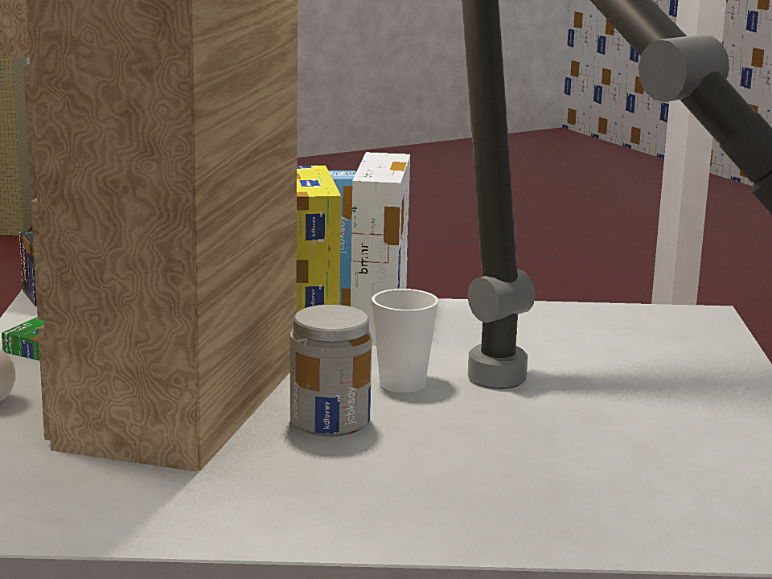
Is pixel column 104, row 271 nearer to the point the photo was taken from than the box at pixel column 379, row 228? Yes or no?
yes
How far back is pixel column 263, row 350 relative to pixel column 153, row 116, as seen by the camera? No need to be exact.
about 26 centimetres
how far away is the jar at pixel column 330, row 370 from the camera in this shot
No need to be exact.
about 152 centimetres
